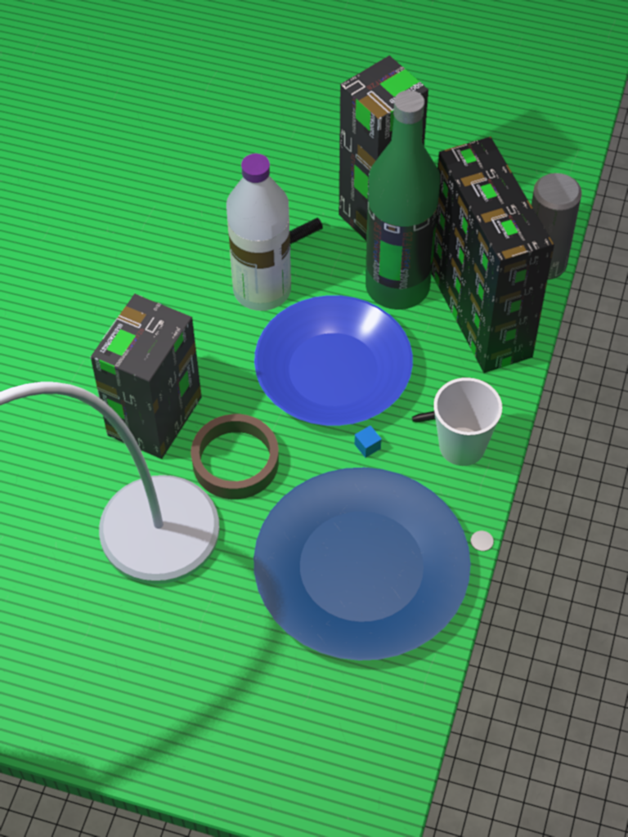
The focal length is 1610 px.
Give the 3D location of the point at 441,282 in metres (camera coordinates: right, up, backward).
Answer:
(0.147, 0.156, -1.851)

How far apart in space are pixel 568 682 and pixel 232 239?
95.4 cm

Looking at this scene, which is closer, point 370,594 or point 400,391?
point 370,594

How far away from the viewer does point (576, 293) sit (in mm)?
2752

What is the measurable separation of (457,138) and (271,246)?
362 mm

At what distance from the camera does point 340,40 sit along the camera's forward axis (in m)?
2.089

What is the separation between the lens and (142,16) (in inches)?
83.27

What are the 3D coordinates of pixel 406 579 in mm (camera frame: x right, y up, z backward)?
(96, -166, -1664)

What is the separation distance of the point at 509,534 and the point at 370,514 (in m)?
0.835

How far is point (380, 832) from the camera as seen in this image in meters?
1.525

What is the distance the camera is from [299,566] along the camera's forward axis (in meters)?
1.673

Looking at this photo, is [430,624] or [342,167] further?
[342,167]

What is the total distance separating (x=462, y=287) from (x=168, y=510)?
1.342ft

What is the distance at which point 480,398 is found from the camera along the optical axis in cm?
171.9

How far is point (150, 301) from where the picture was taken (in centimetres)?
167.3

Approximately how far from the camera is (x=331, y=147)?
199.0 cm

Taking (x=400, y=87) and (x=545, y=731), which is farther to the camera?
(x=545, y=731)
